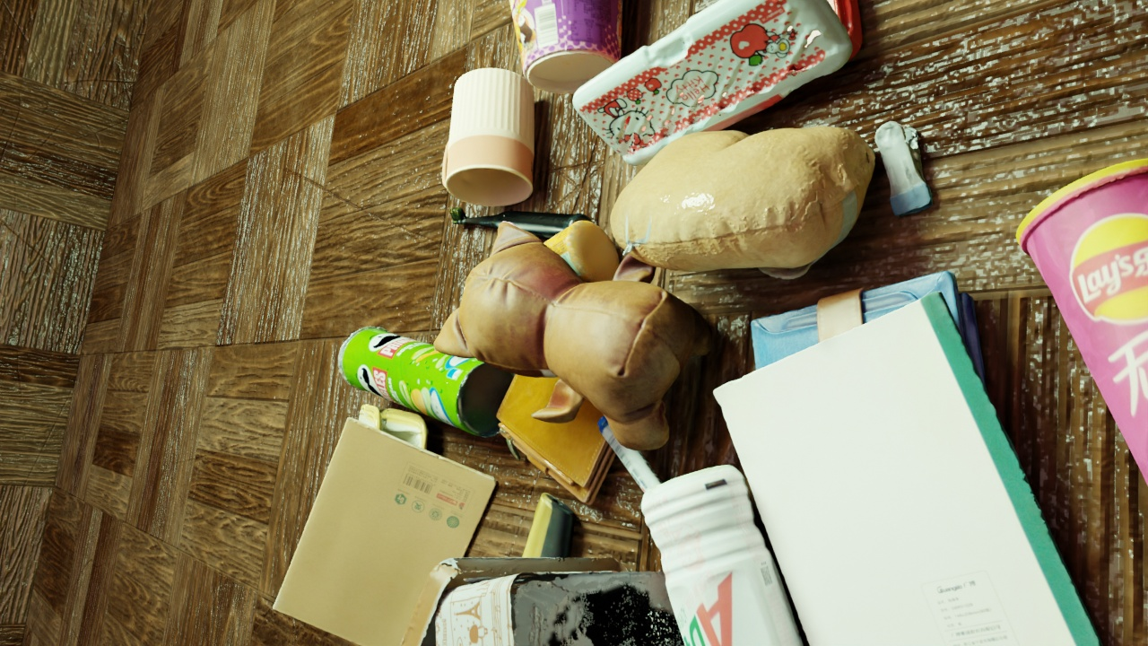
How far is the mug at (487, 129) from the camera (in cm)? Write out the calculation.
Edges: (490, 68), (486, 206)
Real size parallel to the image plane ≈ 13.4 cm
Apparent size = √((490 − 486)² + (206 − 68)²) = 138 px
Focal length ≈ 820 px
Depth = focal length × real size ÷ apparent size = 820 × 13.4 ÷ 138 = 79.6 cm
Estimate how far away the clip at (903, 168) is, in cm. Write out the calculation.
Edges: (892, 121), (915, 212)
Real size parallel to the image plane ≈ 5.7 cm
Apparent size = √((915 − 892)² + (212 − 121)²) = 94 px
Depth = focal length × real size ÷ apparent size = 820 × 5.7 ÷ 94 = 49.7 cm
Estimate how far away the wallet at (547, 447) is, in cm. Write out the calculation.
Edges: (507, 392), (608, 471)
Real size parallel to the image plane ≈ 10.5 cm
Apparent size = √((608 − 507)² + (471 − 392)²) = 128 px
Depth = focal length × real size ÷ apparent size = 820 × 10.5 ÷ 128 = 67.3 cm
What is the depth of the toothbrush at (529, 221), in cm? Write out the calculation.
Edges: (450, 213), (590, 220)
Real size parallel to the image plane ≈ 13.4 cm
Apparent size = √((590 − 450)² + (220 − 213)²) = 140 px
Depth = focal length × real size ÷ apparent size = 820 × 13.4 ÷ 140 = 78.5 cm
